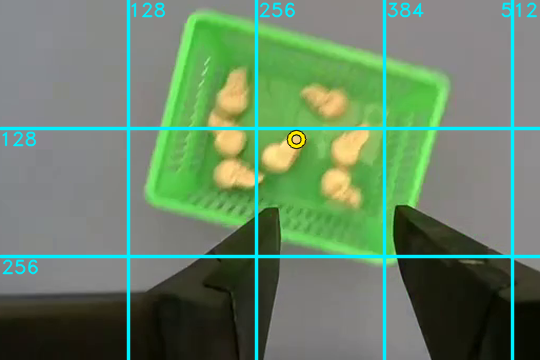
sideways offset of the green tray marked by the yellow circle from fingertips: left: 14 millimeters
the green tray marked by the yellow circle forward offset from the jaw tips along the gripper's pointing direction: 130 millimeters
